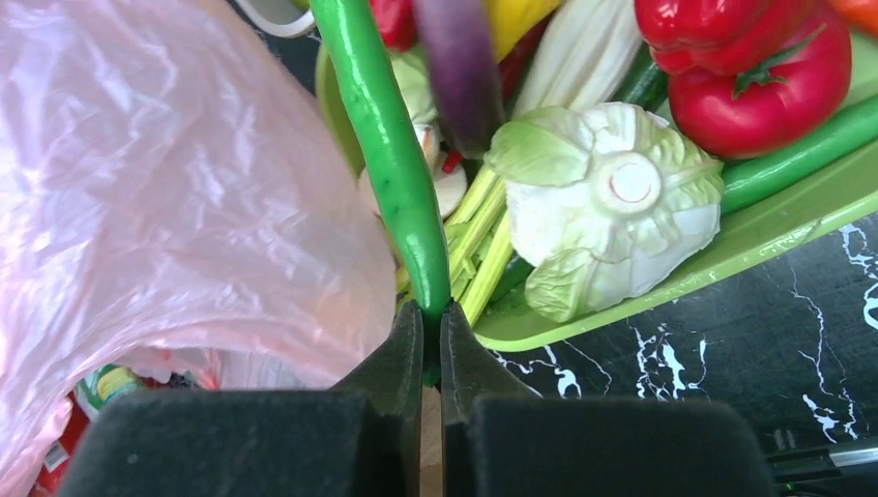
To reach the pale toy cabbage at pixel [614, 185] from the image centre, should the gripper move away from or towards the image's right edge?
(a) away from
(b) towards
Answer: b
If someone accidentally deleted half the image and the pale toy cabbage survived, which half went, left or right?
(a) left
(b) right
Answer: a
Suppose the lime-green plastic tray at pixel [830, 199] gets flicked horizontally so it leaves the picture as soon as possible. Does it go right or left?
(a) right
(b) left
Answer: a
